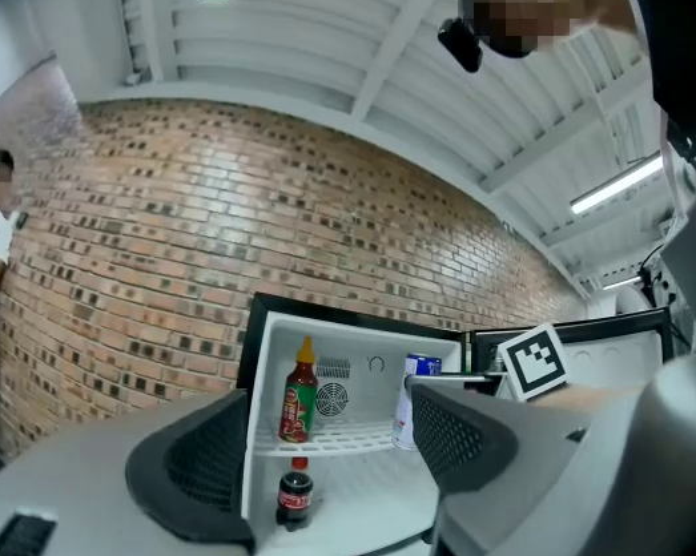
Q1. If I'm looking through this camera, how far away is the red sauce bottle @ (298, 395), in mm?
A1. 289 mm.

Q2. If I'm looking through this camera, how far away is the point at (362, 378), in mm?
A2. The depth is 492 mm.

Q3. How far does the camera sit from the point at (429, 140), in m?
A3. It's about 1.632 m away.

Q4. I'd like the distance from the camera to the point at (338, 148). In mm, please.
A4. Looks like 1141 mm.

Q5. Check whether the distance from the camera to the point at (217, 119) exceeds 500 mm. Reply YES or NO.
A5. YES

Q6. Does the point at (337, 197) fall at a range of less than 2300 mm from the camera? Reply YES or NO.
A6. YES

